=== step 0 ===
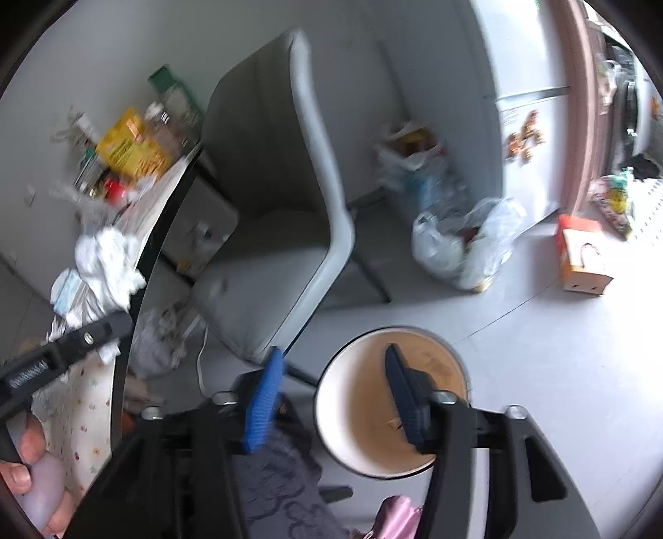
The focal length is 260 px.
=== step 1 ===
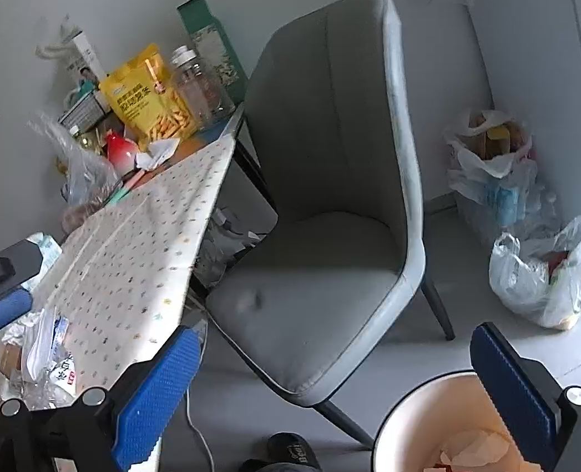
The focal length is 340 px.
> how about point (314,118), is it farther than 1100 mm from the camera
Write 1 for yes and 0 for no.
0
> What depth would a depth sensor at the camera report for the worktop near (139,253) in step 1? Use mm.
411 mm
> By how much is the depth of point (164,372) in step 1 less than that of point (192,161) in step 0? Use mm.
455 mm
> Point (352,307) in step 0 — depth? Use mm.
951 mm
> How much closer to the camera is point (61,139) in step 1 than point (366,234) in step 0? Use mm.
397 mm
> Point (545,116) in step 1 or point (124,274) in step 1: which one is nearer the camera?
point (124,274) in step 1
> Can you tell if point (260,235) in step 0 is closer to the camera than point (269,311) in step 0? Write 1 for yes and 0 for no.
0
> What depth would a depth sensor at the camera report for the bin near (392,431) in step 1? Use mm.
420 mm
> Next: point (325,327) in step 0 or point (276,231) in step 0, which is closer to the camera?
point (276,231) in step 0
